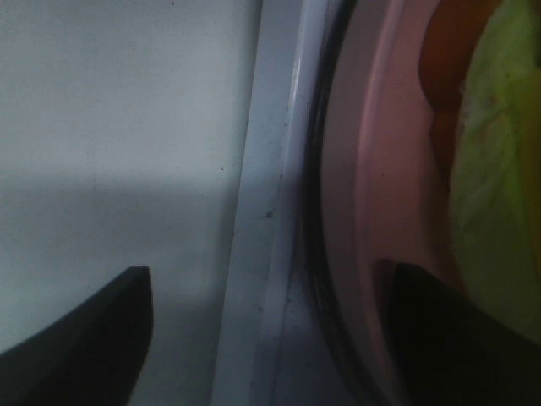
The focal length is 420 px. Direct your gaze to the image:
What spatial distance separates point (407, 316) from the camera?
0.356 ft

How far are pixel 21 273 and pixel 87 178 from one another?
0.04 m

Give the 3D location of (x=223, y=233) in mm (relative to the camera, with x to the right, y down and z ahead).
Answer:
(-19, 19, 173)

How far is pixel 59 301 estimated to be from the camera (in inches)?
5.87

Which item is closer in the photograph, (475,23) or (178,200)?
(475,23)

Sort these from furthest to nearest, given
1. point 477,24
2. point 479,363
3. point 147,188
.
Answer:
point 147,188
point 477,24
point 479,363

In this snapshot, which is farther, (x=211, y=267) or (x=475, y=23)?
(x=211, y=267)

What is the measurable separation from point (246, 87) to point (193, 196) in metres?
0.05

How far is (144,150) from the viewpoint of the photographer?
15.5 centimetres

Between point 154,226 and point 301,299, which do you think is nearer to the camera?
point 301,299

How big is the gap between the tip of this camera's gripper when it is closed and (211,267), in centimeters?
5.8

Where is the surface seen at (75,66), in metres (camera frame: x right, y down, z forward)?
(-0.065, -0.040, 0.142)

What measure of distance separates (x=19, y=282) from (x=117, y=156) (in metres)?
0.05

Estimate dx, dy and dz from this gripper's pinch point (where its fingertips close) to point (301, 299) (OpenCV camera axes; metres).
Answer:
(0.010, 0.005, 0.016)

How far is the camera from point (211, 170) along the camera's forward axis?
16.8 cm

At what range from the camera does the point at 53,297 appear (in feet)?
0.49

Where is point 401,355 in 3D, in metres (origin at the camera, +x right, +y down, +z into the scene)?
(0.034, 0.044, 0.112)

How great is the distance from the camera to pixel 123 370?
99mm

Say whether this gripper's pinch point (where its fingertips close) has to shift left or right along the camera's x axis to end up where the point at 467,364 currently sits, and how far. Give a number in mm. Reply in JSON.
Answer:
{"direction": "right", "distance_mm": 37}

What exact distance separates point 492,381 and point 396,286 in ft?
0.14

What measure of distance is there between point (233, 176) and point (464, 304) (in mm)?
102

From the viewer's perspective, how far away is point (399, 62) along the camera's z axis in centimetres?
12.3

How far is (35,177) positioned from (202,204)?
0.191 feet

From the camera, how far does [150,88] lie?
15.3cm

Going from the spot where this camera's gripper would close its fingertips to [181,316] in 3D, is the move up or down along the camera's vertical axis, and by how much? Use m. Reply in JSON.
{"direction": "down", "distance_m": 0.021}

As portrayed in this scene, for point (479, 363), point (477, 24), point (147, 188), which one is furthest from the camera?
point (147, 188)

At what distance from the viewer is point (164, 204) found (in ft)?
0.53
